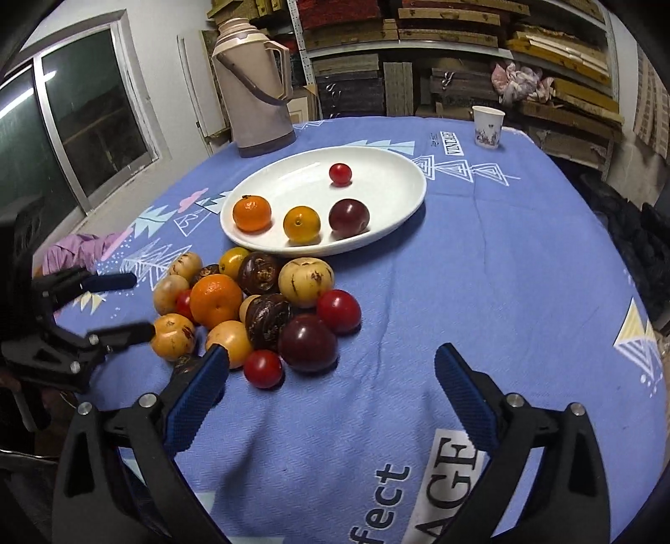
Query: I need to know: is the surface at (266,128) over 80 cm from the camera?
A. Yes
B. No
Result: B
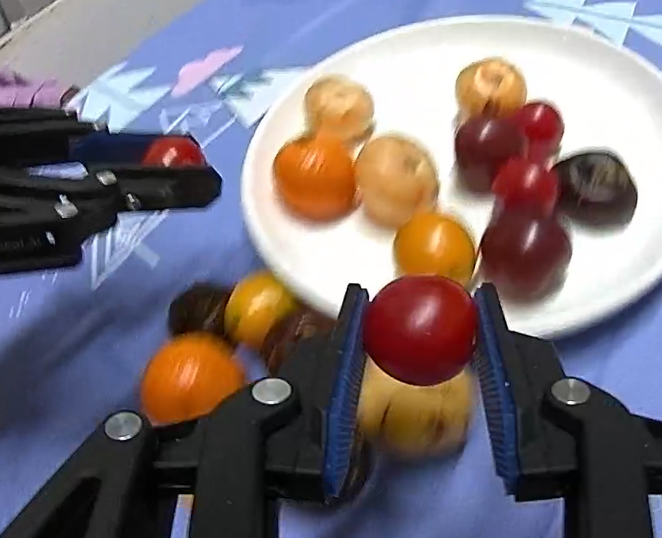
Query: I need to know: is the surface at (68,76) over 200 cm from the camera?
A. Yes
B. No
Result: B
